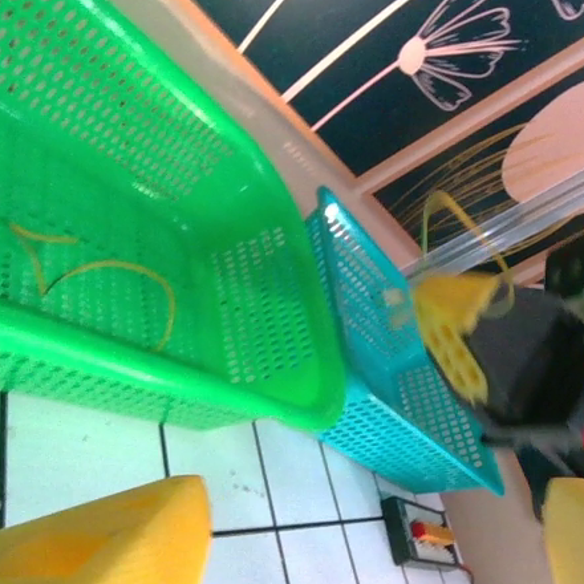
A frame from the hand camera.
Input: Hey, if I nudge the gripper 20 centimeters forward, are the fingertips going to end up short of the light blue basket at column 404, row 428? (yes/no)
Output: Yes.
Input: Does the light blue basket at column 404, row 428 show up to the left of the hand in the frame? (yes/no)
Output: No.
Input: Judging by the picture, is the green basket at column 85, row 144 right of the gripper or left of it?
Output: Left.
Input: Which direction on screen, down or up, brings the green basket at column 85, row 144 to the light blue basket at column 404, row 428?
Output: Down.
